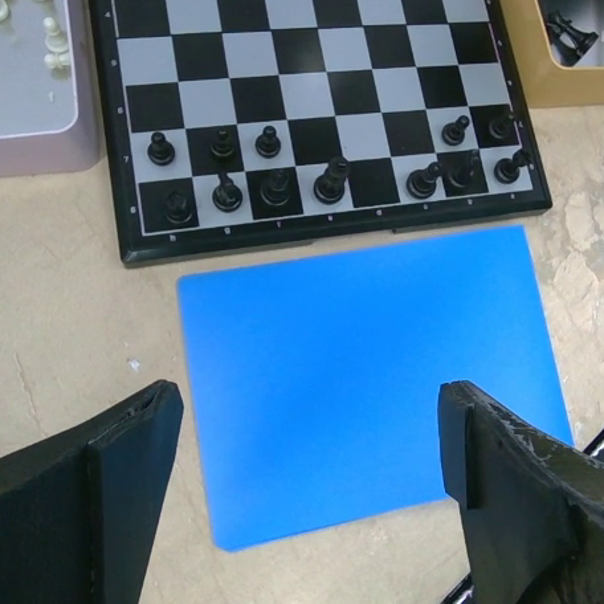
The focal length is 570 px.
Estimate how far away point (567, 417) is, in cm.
37.7
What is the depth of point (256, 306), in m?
0.344
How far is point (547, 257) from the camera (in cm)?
39.7
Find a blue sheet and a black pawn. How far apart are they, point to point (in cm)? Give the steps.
Blue sheet: at (331, 338), depth ≈ 34.8 cm
Black pawn: at (160, 150), depth ≈ 33.1 cm
Gap across the image ≈ 14.8 cm
Depth gap = 34.8 - 33.1 = 1.7 cm
Straight-line distance = sqrt(gap across the image^2 + depth gap^2) = sqrt(14.8^2 + 1.7^2) = 14.9 cm
